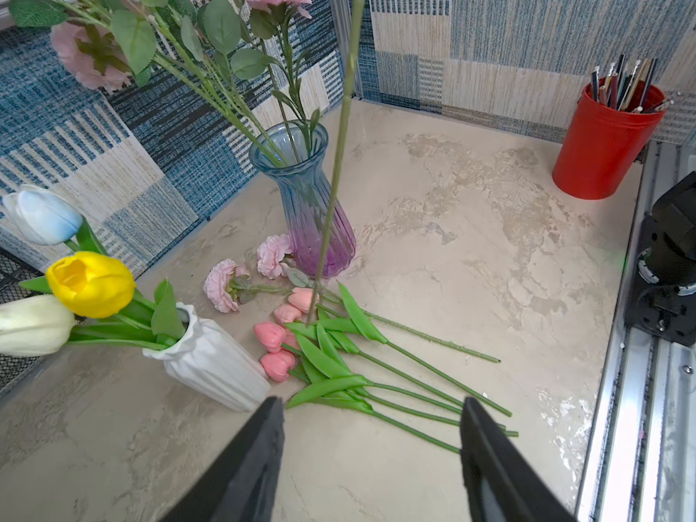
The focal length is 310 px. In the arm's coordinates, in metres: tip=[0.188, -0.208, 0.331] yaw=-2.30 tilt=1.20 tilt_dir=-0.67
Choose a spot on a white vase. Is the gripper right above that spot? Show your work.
White vase: pixel (206, 360)
Going straight down, the gripper lands at: (421, 495)
Error right in the image ≈ -0.192 m
Error up in the image ≈ 0.092 m
Image right, in the arm's axes = (cos(yaw), sin(yaw)) = (cos(-2.30), sin(-2.30)) = (-0.666, -0.746)
Image up, in the arm's axes = (-sin(yaw), cos(yaw)) = (0.746, -0.666)
Move = error right × image right + error up × image up = -0.192 × (-0.666, -0.746) + 0.092 × (0.746, -0.666) = (0.197, 0.082) m
New position = tip + move = (0.188, -0.208) + (0.197, 0.082) = (0.385, -0.126) m
Length of the move = √(0.197² + 0.082²) = 0.213 m
Lined up (within 0.02 m)? 0.213 ≥ 0.02, so no
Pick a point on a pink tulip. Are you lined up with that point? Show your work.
Pink tulip: pixel (286, 312)
Going straight down, the gripper lands at: (421, 495)
Error right in the image ≈ -0.177 m
Error up in the image ≈ 0.201 m
Image right, in the arm's axes = (cos(yaw), sin(yaw)) = (cos(-2.30), sin(-2.30)) = (-0.666, -0.746)
Image up, in the arm's axes = (-sin(yaw), cos(yaw)) = (0.746, -0.666)
Move = error right × image right + error up × image up = -0.177 × (-0.666, -0.746) + 0.201 × (0.746, -0.666) = (0.268, -0.002) m
New position = tip + move = (0.188, -0.208) + (0.268, -0.002) = (0.456, -0.210) m
Length of the move = √(0.268² + (-0.002)²) = 0.268 m
Lined up (within 0.02 m)? 0.268 ≥ 0.02, so no
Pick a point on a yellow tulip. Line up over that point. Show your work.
Yellow tulip: pixel (90, 280)
Going straight down, the gripper lands at: (421, 495)
Error right in the image ≈ -0.148 m
Error up in the image ≈ 0.065 m
Image right, in the arm's axes = (cos(yaw), sin(yaw)) = (cos(-2.30), sin(-2.30)) = (-0.666, -0.746)
Image up, in the arm's axes = (-sin(yaw), cos(yaw)) = (0.746, -0.666)
Move = error right × image right + error up × image up = -0.148 × (-0.666, -0.746) + 0.065 × (0.746, -0.666) = (0.147, 0.067) m
New position = tip + move = (0.188, -0.208) + (0.147, 0.067) = (0.335, -0.141) m
Length of the move = √(0.147² + 0.067²) = 0.162 m
Lined up before moving (within 0.02 m)? 0.162 ≥ 0.02, so no
